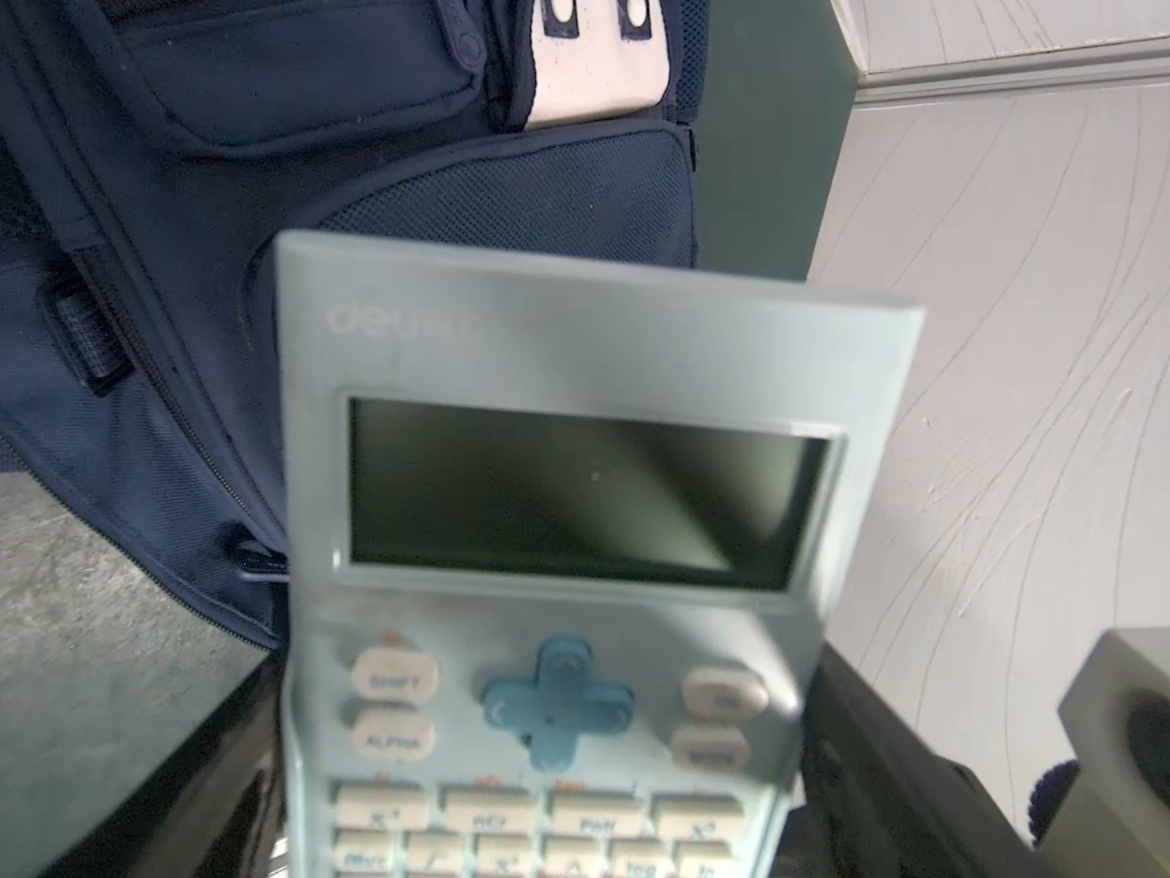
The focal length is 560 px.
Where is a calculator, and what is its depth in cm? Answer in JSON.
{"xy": [573, 333], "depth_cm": 6.3}
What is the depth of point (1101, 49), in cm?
57.6
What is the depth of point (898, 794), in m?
0.061
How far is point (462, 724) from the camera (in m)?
0.076
